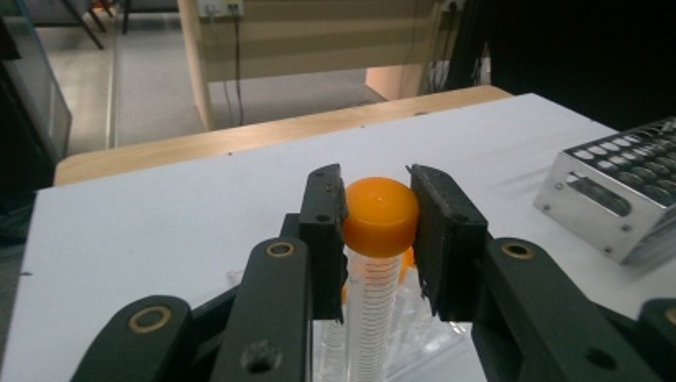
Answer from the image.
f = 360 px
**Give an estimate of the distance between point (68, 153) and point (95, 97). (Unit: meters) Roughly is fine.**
around 0.68 meters

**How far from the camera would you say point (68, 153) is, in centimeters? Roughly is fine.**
around 162 centimeters

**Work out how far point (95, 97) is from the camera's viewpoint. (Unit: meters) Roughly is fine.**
around 2.13 meters

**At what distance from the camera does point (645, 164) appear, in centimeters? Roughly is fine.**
around 35 centimeters

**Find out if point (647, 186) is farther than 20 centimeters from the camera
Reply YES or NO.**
YES

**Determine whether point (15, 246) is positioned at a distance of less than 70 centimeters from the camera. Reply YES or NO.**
NO

